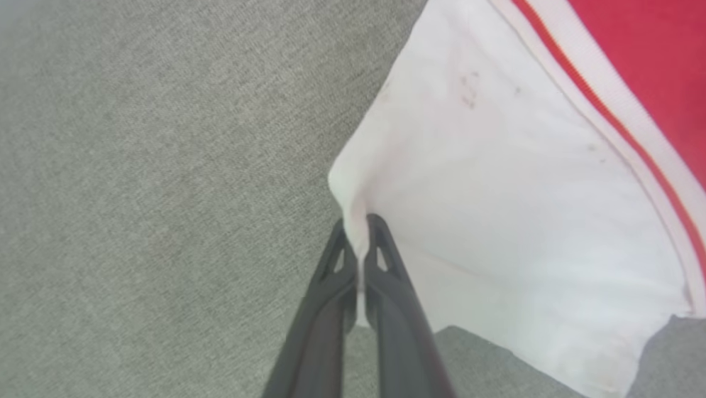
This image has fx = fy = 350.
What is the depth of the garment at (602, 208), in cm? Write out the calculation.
True span ≈ 12.6 cm
Edge pixels: (520, 357), (686, 60)
Apparent span = √((686 - 520)² + (357 - 60)²) = 340 px
Distance from the camera = focal length · true span / apparent span = 350 · 12.6 / 340 = 13.0 cm
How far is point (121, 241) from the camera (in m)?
0.15
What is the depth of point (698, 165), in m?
0.12
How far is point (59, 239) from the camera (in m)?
0.15
